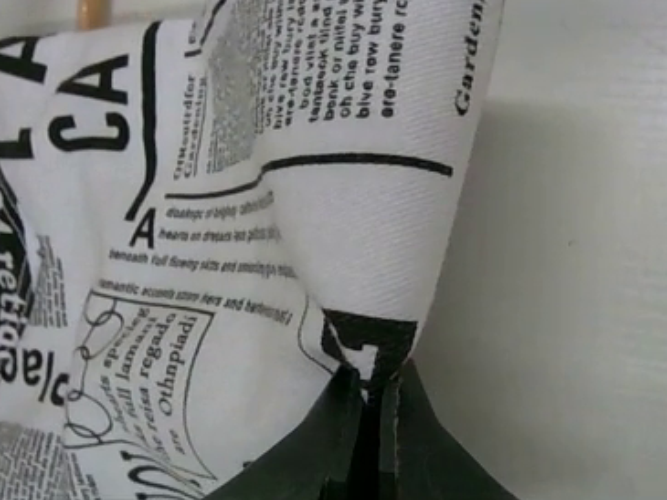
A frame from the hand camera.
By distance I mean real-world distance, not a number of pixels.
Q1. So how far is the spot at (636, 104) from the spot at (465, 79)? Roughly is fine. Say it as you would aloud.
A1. Eleven centimetres

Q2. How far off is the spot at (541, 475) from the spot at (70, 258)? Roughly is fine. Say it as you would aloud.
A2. Nineteen centimetres

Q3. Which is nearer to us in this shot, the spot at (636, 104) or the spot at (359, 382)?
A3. The spot at (359, 382)

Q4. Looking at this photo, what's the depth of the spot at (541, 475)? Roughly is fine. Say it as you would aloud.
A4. Twenty-two centimetres

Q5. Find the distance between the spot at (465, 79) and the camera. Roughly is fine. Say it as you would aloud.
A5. Thirteen centimetres

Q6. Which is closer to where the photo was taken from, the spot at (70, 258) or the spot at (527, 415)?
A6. The spot at (527, 415)

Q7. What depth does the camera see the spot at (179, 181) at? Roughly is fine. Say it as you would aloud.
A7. Twenty-five centimetres

